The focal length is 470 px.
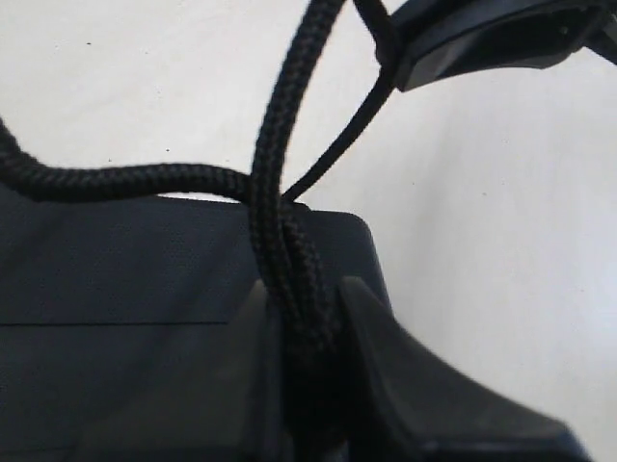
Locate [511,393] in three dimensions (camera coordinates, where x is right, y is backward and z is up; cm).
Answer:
(12.5, -29.2, -11.2)

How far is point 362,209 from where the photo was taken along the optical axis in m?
0.336

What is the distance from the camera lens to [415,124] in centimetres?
42.3

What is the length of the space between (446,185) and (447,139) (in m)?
0.061

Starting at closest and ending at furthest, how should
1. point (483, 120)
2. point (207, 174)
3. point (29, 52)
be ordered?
point (207, 174), point (29, 52), point (483, 120)

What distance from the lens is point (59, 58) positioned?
0.311m

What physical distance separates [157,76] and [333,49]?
17.8 centimetres

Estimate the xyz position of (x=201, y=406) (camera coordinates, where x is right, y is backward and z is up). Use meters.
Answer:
(-0.014, -0.064, -0.026)

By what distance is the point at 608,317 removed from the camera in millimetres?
369

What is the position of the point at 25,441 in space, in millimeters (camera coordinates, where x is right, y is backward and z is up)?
(-73, -124, -60)

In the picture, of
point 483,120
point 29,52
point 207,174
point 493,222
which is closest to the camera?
point 207,174

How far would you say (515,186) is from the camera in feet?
1.398

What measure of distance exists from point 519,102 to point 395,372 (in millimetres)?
523

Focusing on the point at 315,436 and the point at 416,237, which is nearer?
the point at 315,436

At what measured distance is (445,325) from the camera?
30.3 centimetres

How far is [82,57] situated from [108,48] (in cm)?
2.1

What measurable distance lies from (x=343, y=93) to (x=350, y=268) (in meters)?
0.234

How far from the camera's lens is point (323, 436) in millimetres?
107

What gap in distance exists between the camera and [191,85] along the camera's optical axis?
0.344 metres

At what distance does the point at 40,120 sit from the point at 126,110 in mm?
50

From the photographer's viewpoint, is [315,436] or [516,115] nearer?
[315,436]

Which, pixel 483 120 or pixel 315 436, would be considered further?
pixel 483 120

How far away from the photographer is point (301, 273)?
0.353ft
